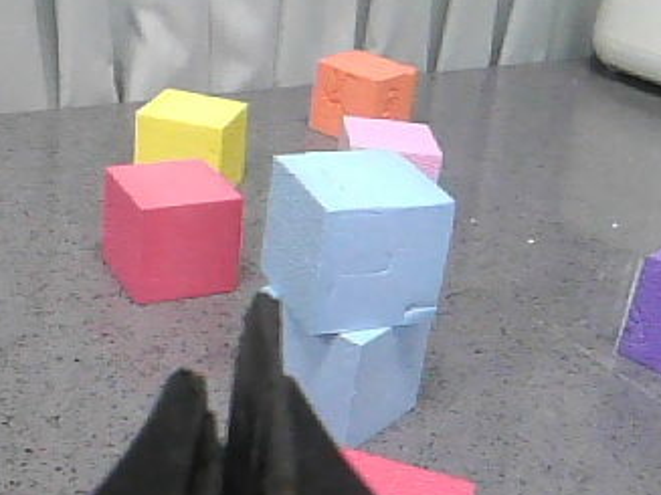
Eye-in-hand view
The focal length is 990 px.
Check whether the distance from the camera to point 15,265 is below 40 in. (yes/no)
Answer:
Yes.
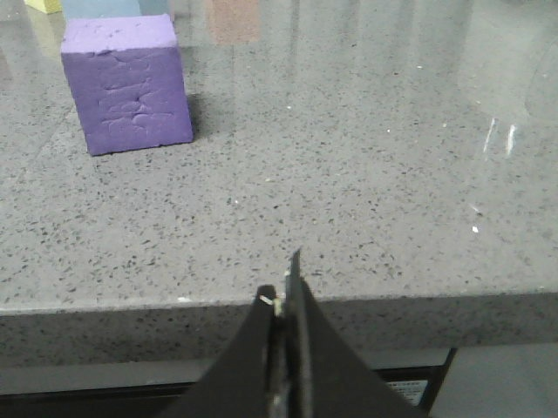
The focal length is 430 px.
Check whether the distance from the camera to point 229,394 is below 4.6 in. (yes/no)
Answer:
Yes.
